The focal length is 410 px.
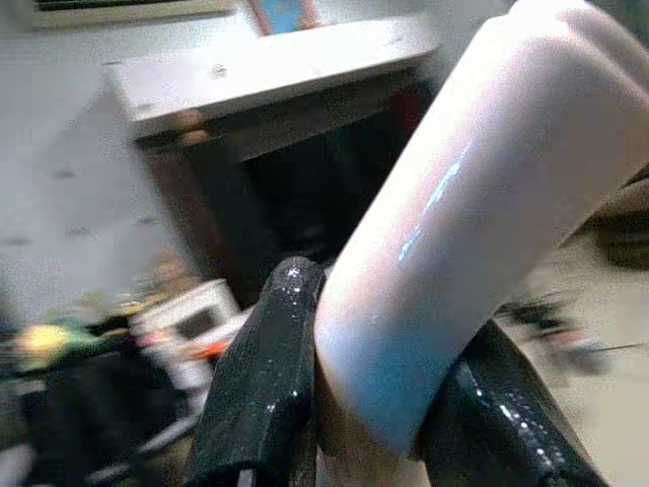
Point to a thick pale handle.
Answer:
(477,202)

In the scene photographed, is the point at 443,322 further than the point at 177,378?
No

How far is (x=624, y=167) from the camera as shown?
2.46 inches

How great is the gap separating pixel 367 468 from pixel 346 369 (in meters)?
0.02

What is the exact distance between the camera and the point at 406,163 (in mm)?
63

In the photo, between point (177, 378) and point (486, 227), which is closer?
point (486, 227)

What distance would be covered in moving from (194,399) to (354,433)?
95.7 cm

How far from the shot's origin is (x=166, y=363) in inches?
35.42

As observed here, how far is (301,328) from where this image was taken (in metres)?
0.06

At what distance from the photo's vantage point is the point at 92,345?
789 millimetres

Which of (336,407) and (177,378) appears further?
(177,378)

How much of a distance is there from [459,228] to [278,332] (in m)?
0.03

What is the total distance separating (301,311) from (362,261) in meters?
0.01

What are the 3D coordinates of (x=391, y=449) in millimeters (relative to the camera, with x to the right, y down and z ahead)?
(11, 34, 66)

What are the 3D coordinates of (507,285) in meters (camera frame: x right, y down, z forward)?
(0.026, 0.007, 0.058)

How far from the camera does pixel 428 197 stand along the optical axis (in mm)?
58

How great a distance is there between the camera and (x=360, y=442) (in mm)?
66

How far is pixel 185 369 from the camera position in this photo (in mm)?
946
